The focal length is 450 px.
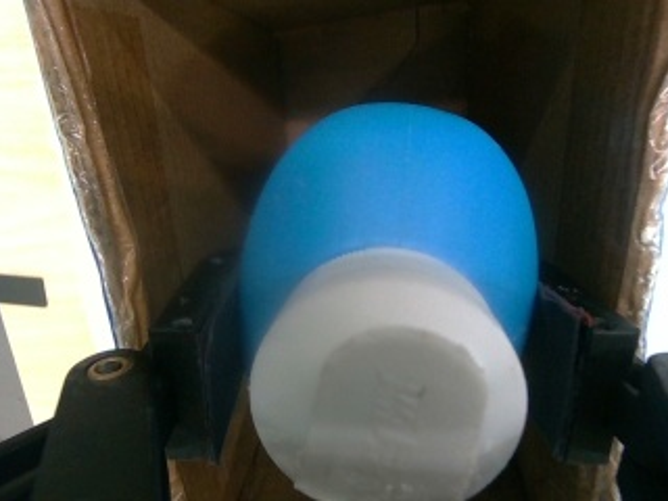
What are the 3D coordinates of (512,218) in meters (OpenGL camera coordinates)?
(0.034, 0.006, -0.086)

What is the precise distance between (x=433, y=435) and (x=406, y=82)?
0.234 meters

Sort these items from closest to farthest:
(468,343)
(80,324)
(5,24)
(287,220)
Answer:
(468,343), (287,220), (5,24), (80,324)

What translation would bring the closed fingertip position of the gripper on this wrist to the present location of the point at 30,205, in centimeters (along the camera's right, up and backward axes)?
(-20.8, 3.7, -18.1)

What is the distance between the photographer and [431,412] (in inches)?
2.45

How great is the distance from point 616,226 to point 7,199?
0.343m

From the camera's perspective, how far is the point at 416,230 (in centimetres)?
7.8

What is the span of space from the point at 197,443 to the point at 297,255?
0.036m

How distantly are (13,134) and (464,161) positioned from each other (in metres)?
0.300

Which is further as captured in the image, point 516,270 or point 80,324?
point 80,324

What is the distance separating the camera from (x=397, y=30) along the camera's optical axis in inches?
9.95

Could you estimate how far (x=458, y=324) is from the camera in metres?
0.062

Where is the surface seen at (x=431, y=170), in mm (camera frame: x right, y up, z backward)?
(17, 14, -82)

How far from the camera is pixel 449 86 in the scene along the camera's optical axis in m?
0.259

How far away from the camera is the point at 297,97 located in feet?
0.883

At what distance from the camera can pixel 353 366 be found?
0.202 feet

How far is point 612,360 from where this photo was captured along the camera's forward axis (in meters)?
0.075

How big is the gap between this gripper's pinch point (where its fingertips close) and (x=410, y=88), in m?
0.183

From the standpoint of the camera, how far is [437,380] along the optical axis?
0.061m

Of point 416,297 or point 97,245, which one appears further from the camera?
point 97,245

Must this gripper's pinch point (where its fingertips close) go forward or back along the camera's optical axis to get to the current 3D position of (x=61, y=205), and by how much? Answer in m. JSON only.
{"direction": "forward", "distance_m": 0.178}

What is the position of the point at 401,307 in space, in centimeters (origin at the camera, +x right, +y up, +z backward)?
(0.9, -0.8, -6.2)

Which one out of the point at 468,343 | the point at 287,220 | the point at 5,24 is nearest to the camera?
the point at 468,343

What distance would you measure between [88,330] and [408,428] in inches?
12.84

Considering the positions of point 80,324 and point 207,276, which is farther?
point 80,324

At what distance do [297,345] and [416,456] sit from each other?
23mm

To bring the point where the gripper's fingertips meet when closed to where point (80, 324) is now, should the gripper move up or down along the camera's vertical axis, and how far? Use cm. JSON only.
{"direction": "down", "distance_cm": 4.6}
